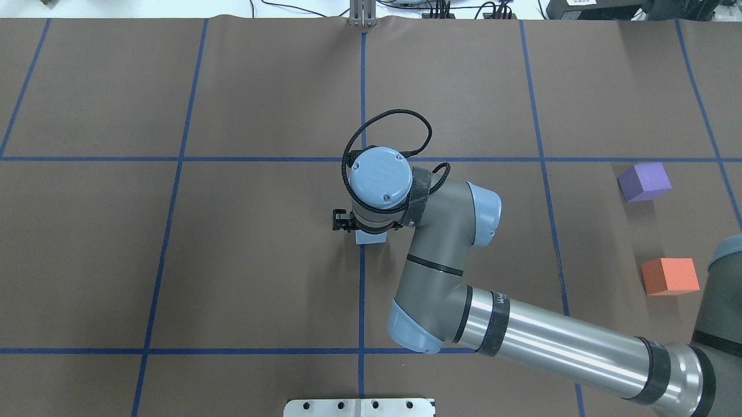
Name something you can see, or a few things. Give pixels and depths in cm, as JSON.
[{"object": "purple foam block", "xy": [642, 181], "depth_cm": 82.1}, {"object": "aluminium frame post", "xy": [362, 13], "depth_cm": 99.1}]
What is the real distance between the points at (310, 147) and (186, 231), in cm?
31.5
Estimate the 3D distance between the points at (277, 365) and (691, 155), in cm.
99.5
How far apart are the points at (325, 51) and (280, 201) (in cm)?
40.9
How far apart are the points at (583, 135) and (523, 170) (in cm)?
17.7
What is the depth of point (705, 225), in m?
0.856
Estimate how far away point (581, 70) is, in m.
0.990
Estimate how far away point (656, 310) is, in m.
0.792
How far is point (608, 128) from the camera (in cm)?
93.4
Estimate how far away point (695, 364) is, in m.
0.465
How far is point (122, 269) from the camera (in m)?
0.804
